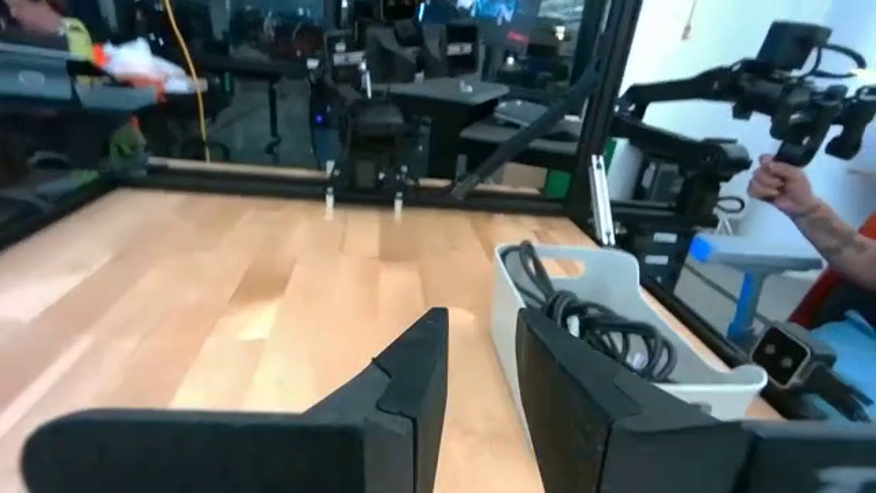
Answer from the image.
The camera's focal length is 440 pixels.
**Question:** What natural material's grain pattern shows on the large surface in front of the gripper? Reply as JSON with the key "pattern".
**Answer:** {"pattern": "wood grain"}

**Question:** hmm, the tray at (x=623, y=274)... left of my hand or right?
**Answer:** right

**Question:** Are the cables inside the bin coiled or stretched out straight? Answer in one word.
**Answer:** Coiled

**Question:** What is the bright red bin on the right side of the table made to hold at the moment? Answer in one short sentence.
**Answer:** The bin on the right side of the table is white, not red, and it holds black cables.

